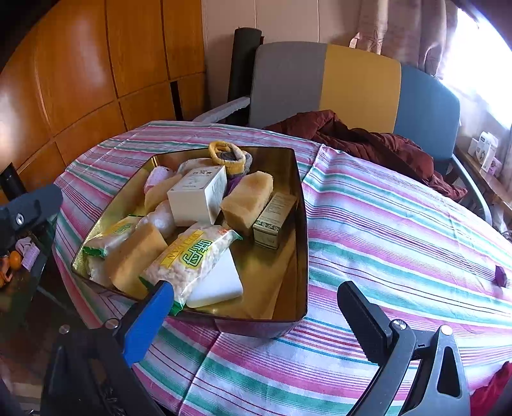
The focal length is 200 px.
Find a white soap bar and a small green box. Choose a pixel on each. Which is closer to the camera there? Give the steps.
White soap bar: pixel (217, 282), depth ≈ 18.1 cm
Small green box: pixel (274, 218), depth ≈ 23.0 cm
Comparison: 18.1 < 23.0
Answer: white soap bar
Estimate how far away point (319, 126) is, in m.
0.530
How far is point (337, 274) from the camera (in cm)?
21.2
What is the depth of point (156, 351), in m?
0.153
